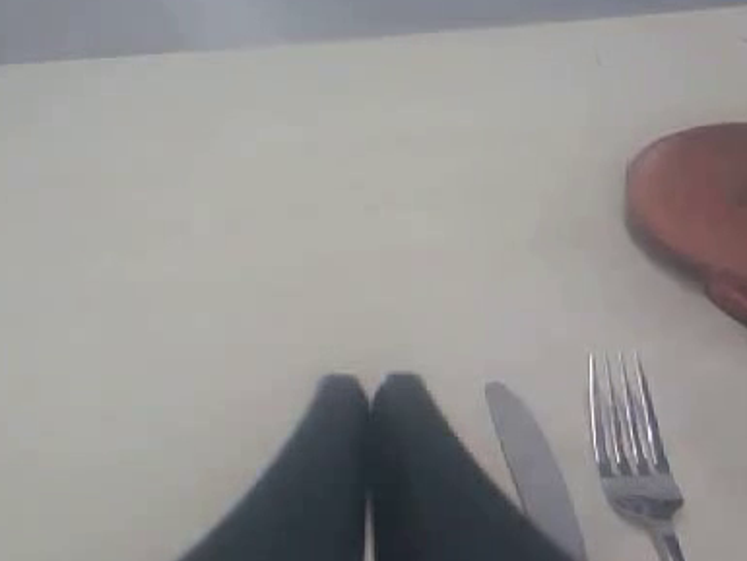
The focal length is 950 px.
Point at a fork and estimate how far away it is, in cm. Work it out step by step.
Pixel: (637, 482)
Endpoints: (613, 510), (680, 489)
Span in pixels = √((680 − 613)² + (510 − 489)²) = 70 px
Real span ≈ 2.6 cm
Distance from the camera = focal length × real span ÷ span in pixels = 950 × 2.6 ÷ 70 = 35.3 cm
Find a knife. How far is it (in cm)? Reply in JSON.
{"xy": [542, 488], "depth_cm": 34.1}
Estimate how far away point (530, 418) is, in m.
0.37
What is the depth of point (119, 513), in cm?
34.3
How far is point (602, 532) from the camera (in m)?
0.33
